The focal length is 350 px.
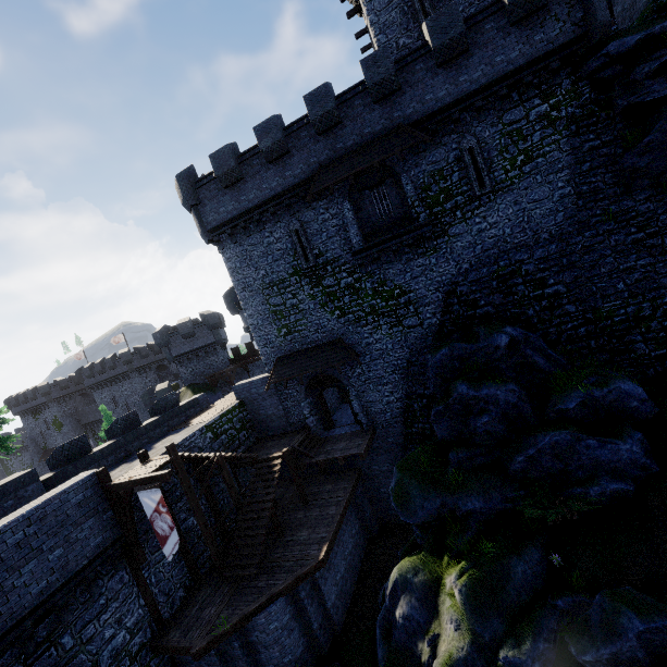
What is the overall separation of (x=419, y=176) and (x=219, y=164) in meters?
10.7

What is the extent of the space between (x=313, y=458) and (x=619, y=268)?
16705 millimetres

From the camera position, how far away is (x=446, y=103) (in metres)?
15.7

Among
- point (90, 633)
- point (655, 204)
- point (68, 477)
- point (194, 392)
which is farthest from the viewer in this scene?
point (194, 392)

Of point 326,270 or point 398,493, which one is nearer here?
point 398,493

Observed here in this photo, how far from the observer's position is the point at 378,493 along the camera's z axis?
20.9 m

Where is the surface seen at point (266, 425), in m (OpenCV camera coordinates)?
(-4.39, 5.99, 22.37)

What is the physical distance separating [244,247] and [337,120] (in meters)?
8.36

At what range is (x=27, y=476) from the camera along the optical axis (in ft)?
45.4

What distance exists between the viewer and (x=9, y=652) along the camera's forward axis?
972 centimetres

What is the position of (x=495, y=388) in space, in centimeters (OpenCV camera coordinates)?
(651, 224, 1405)

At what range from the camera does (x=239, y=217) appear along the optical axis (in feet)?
65.3

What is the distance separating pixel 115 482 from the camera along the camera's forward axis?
41.3 ft

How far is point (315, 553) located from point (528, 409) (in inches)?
424

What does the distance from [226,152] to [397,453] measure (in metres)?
19.1

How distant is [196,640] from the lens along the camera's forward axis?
490 inches

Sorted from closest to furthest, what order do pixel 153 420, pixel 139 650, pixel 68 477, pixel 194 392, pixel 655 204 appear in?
pixel 139 650, pixel 655 204, pixel 68 477, pixel 153 420, pixel 194 392

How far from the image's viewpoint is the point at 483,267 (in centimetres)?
1680

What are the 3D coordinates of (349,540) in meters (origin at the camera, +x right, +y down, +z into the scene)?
(0.85, 11.07, 18.44)

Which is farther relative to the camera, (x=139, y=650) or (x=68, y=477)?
(x=68, y=477)

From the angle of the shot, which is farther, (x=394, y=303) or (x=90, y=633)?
(x=394, y=303)

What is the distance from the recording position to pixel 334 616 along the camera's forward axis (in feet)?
49.6

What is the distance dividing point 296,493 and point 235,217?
1646 cm
